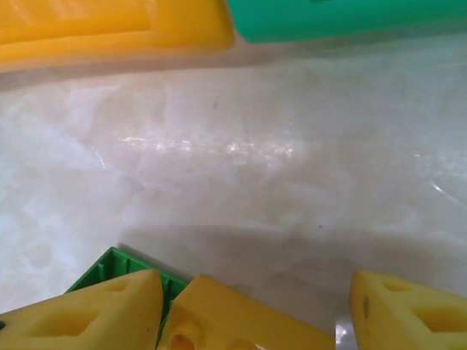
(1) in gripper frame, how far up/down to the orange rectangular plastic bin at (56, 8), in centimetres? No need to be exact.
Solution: It's 7 centimetres up.
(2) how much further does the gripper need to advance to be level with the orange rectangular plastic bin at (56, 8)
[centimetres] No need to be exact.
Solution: Roughly 1 centimetre.
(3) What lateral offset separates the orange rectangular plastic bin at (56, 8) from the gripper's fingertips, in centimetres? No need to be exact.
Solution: 4 centimetres left.
